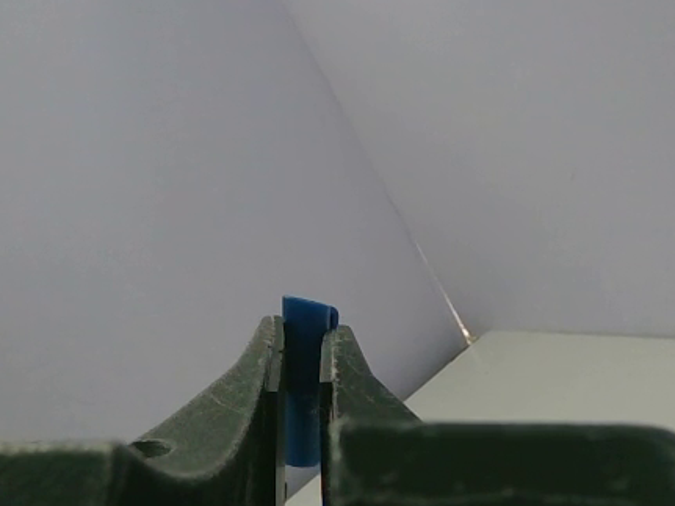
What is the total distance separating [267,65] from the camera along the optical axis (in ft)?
2.822

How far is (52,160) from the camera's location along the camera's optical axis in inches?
28.33

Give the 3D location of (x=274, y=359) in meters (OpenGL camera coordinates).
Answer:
(-0.012, -0.021, -0.119)

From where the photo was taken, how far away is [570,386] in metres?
0.687

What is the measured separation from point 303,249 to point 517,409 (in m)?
0.355

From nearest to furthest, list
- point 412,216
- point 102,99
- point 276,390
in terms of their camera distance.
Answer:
point 276,390, point 102,99, point 412,216

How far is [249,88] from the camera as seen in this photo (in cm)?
84.6

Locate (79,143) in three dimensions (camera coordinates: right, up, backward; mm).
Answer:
(-309, 131, -735)

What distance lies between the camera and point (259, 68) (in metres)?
0.854

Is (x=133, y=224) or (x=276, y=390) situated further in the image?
(x=133, y=224)

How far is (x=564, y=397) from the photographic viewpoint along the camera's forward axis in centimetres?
67.5

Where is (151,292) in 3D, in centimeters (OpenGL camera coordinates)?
(-23.2, -4.9, -76.4)

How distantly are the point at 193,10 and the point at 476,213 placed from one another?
1.512ft

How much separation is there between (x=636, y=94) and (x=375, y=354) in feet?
1.661

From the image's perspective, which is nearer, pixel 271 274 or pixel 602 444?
pixel 602 444

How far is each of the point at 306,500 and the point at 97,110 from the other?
1.763ft

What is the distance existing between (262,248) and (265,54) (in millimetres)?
271

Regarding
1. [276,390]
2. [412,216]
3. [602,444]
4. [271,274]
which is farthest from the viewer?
[412,216]

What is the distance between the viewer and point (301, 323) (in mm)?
145

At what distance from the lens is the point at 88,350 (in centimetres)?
72.4

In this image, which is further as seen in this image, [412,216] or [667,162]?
[412,216]

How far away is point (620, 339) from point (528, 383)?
12.0cm

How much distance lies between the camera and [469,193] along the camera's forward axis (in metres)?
0.810
